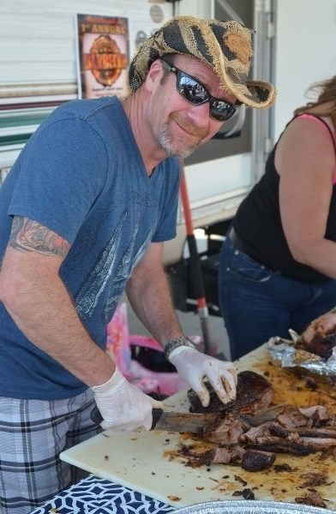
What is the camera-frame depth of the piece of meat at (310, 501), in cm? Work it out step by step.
Edges: (295, 498), (326, 505)
Real span across the view ≈ 8.1 cm
Span in pixels = sqrt((326 - 295)^2 + (505 - 498)^2) = 32 px
Focal length ≈ 630 px
Depth = focal length * real span / span in pixels = 630 * 8.1 / 32 = 159.5 cm
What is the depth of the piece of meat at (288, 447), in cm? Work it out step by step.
Edges: (245, 439), (320, 449)
Real span across the view ≈ 22.4 cm
Span in pixels = sqrt((320 - 245)^2 + (449 - 439)^2) = 76 px
Depth = focal length * real span / span in pixels = 630 * 22.4 / 76 = 185.7 cm
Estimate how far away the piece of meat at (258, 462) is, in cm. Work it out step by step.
Edges: (241, 460), (274, 460)
Real span across the view ≈ 9.4 cm
Span in pixels = 274 - 241 = 33 px
Depth = focal length * real span / span in pixels = 630 * 9.4 / 33 = 179.5 cm
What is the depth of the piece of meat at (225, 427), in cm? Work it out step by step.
Edges: (203, 429), (249, 429)
Real span across the view ≈ 13.9 cm
Span in pixels = 249 - 203 = 46 px
Depth = focal length * real span / span in pixels = 630 * 13.9 / 46 = 190.4 cm
